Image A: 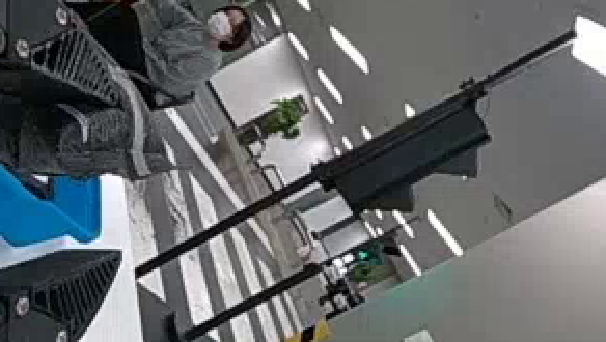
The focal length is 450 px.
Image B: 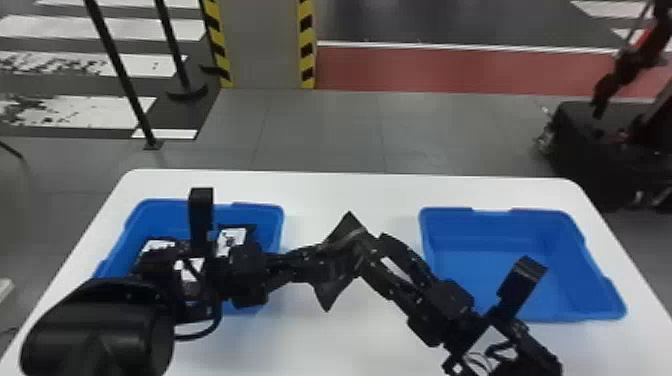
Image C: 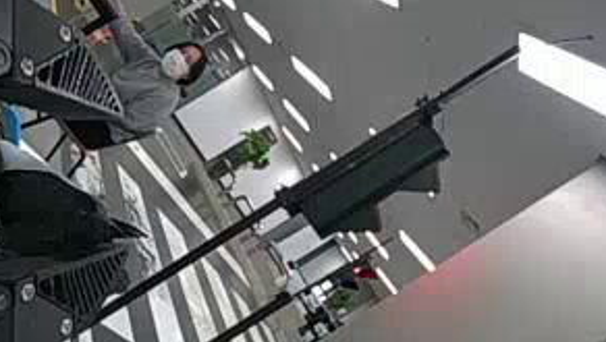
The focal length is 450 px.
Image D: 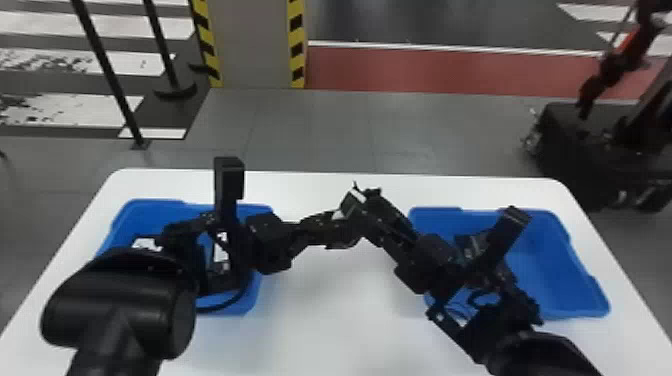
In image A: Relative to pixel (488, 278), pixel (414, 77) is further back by 2.94 m.
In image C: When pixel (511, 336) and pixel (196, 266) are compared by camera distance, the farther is pixel (196, 266).
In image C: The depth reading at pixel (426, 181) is 2.18 m.
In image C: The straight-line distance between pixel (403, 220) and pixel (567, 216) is 4.61 m.
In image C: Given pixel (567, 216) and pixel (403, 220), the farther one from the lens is pixel (403, 220).
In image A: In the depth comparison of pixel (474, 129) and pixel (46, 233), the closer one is pixel (46, 233).
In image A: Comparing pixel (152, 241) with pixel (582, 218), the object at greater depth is pixel (152, 241).
